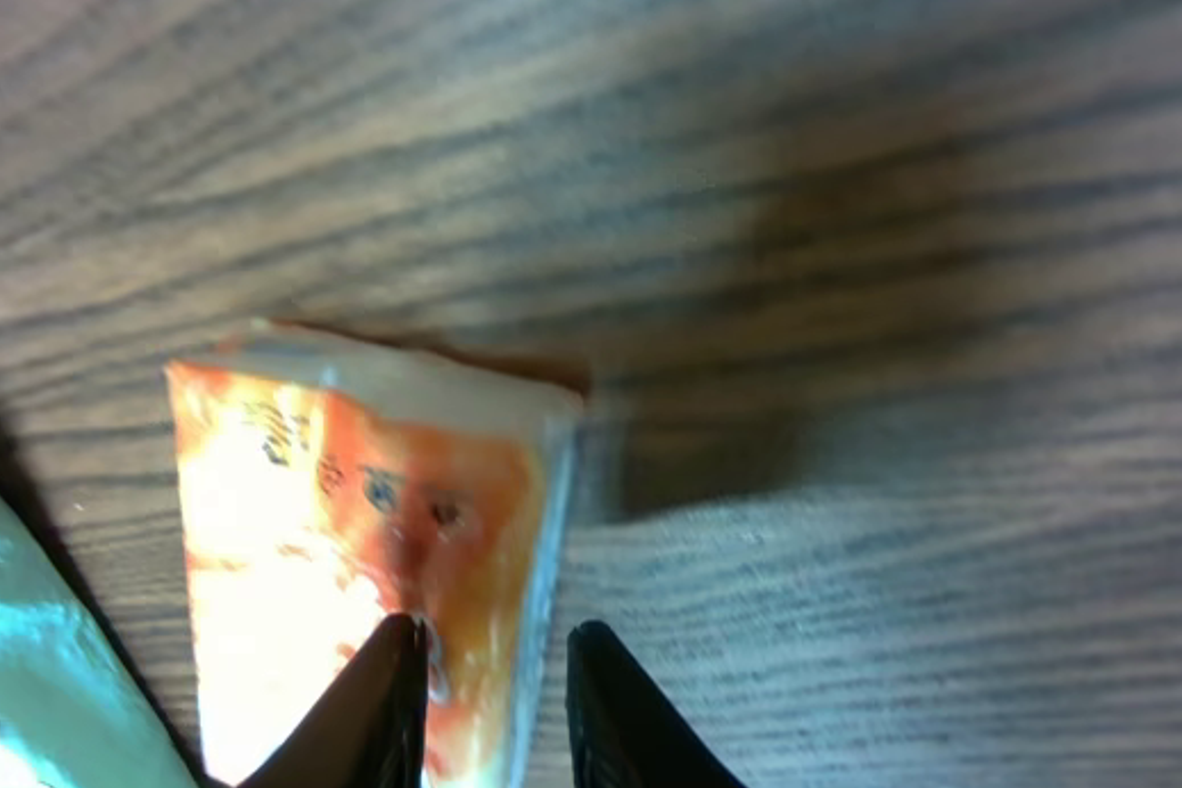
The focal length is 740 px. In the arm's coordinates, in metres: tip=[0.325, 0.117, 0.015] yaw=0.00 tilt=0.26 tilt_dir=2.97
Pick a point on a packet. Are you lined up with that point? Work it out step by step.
Packet: pixel (376, 458)
Spot straight below the gripper: (513, 628)
Gap right in the image ≈ -0.018 m
Gap up in the image ≈ 0.024 m
Image right, in the arm's axes = (cos(yaw), sin(yaw)) = (cos(0.00), sin(0.00)) = (1.000, 0.000)
Image up, in the arm's axes = (-sin(yaw), cos(yaw)) = (0.000, 1.000)
Move = gap right × image right + gap up × image up = -0.018 × (1.000, 0.000) + 0.024 × (0.000, 1.000) = (-0.018, 0.024) m
Goal = tip + move = (0.325, 0.117) + (-0.018, 0.024) = (0.307, 0.141) m
Distance to move = √((-0.018)² + 0.024²) = 0.030 m
Lined up (within 0.02 m)? 0.030 ≥ 0.02, so no
